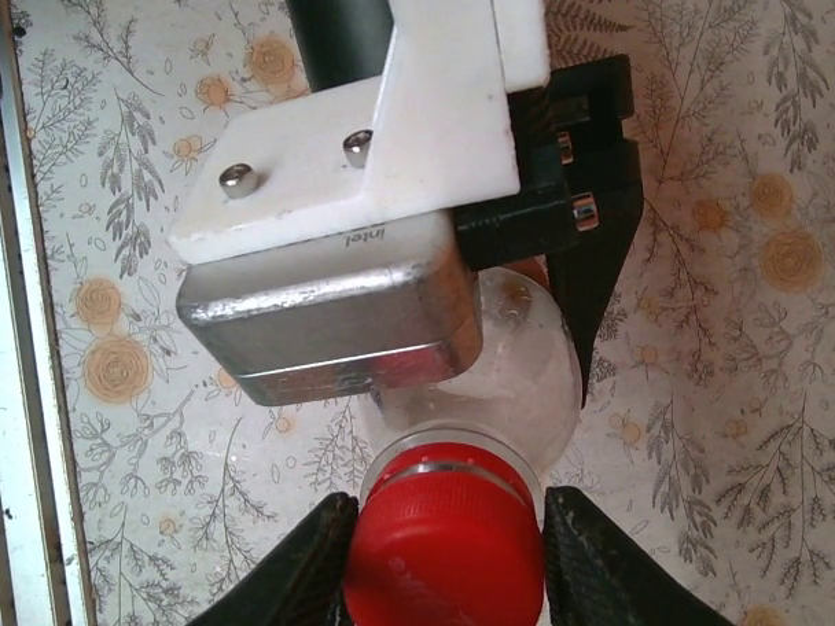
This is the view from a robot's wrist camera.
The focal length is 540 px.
(1) How much do the fingers need to go left or right to get in line with the red cap at x=440, y=556, in cm?
Solution: Probably 0.2 centimeters left.
